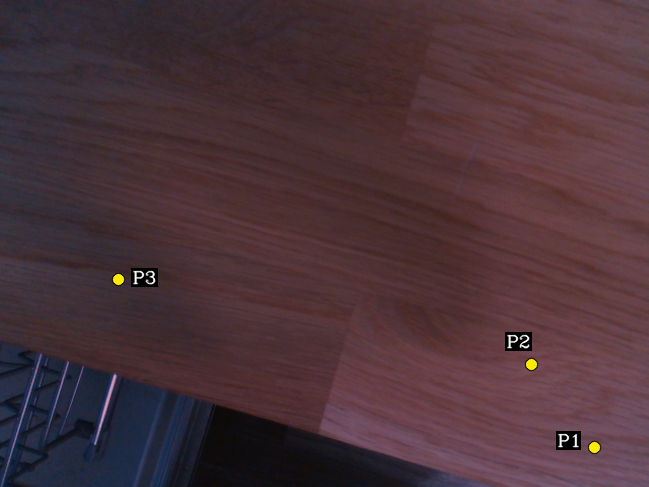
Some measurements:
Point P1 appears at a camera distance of 8.1 in.
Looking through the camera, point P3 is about 8.2 in away.
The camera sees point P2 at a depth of 8.1 in.
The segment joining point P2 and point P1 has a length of 1.3 in.
